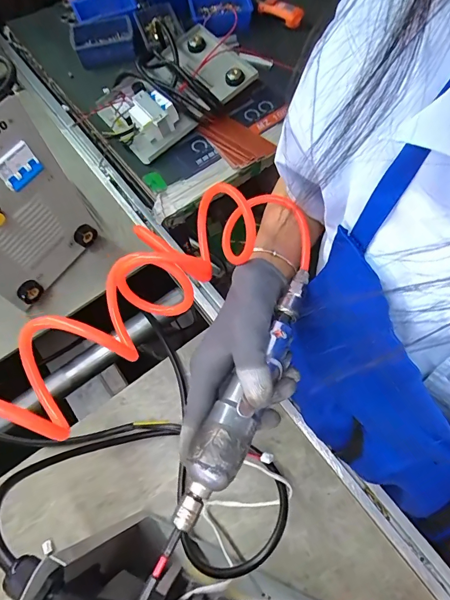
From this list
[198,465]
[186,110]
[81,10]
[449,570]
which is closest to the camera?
[198,465]

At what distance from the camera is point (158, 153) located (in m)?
0.762

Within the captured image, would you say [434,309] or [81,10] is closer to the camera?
[434,309]

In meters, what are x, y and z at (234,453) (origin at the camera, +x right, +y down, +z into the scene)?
(0.007, 0.118, 0.292)

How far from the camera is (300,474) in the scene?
0.565 metres

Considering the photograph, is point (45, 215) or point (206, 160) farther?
point (206, 160)

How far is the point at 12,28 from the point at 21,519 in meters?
1.204

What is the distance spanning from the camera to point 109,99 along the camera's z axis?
804 millimetres

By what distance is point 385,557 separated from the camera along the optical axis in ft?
1.697

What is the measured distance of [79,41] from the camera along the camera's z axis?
0.902 meters

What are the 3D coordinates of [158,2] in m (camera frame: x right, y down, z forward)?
(-0.162, -0.728, 0.926)

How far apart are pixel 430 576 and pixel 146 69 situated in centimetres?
103.0

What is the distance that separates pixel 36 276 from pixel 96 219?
0.158m

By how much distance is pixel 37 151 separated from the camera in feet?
1.739

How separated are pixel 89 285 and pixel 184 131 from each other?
0.362 metres

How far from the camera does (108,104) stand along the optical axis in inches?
31.87

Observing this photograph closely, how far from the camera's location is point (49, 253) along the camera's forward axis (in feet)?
2.122

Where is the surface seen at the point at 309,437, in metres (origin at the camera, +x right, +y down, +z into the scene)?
(0.129, 0.210, 0.576)

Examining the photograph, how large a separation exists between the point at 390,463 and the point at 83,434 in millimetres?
438

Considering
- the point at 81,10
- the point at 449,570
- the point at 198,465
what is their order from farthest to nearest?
the point at 81,10
the point at 449,570
the point at 198,465

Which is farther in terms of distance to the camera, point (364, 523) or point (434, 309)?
point (364, 523)

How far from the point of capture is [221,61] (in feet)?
2.586

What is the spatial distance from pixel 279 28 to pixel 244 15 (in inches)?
3.57
